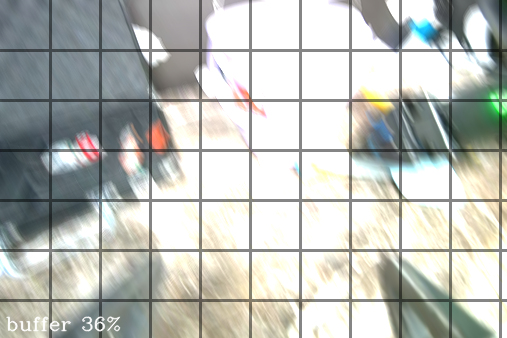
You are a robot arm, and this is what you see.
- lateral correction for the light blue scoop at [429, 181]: right
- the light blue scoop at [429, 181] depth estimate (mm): 308
